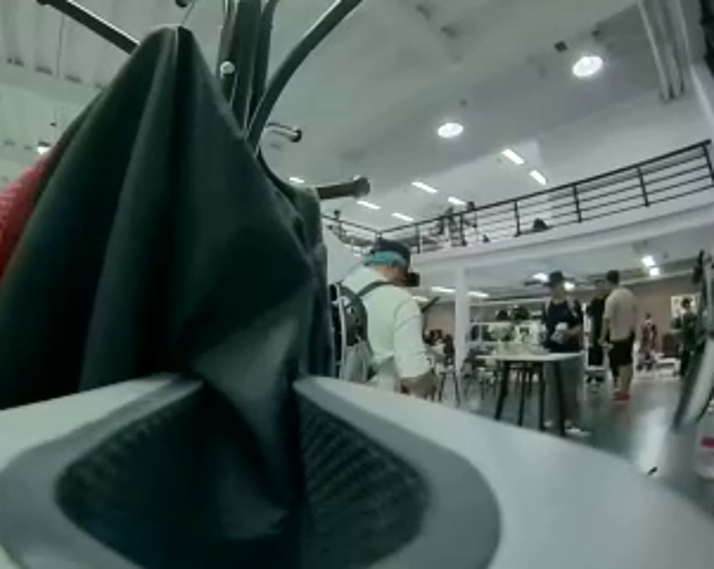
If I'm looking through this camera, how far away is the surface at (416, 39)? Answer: 1.77 m
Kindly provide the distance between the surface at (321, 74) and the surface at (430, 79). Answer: 0.73 m
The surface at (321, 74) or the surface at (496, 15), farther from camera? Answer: the surface at (321, 74)
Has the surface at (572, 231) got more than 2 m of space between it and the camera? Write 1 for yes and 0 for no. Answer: 1
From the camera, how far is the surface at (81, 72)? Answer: 1.78 m
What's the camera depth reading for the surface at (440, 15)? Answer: 1.71 m
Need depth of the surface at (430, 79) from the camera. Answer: 2.16 m
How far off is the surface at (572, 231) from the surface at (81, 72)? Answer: 6.10 m
